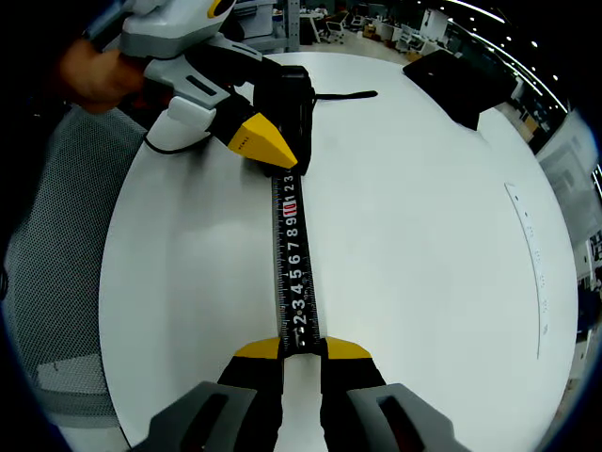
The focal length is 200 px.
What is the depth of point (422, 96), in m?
0.242
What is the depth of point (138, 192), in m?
0.174
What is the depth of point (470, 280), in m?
0.139
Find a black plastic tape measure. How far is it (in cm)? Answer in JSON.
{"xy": [299, 329], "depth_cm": 11.0}
